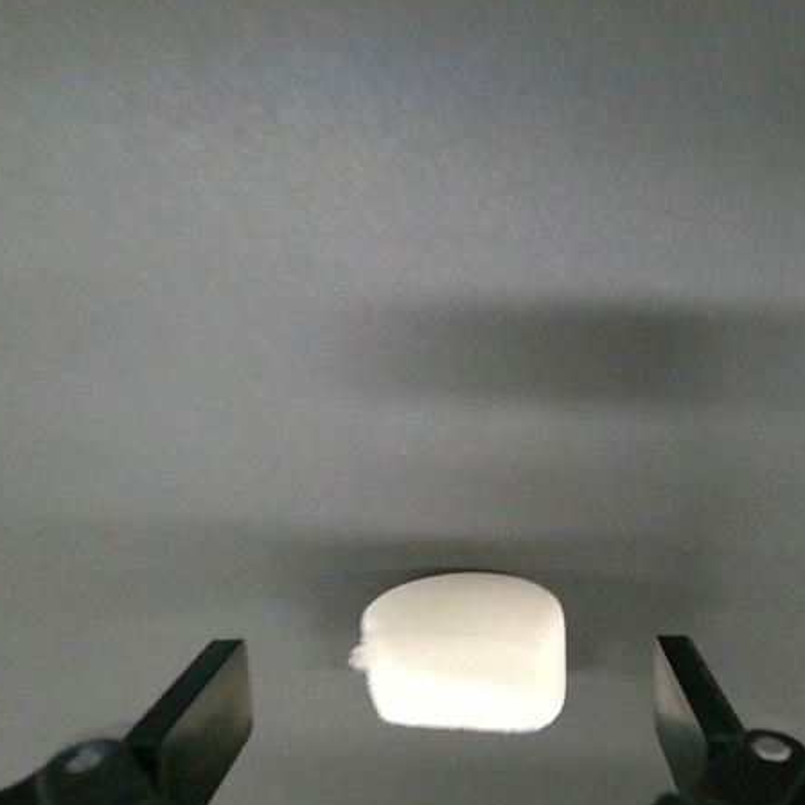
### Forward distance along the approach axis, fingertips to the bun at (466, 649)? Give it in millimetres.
Around 41 millimetres to go.

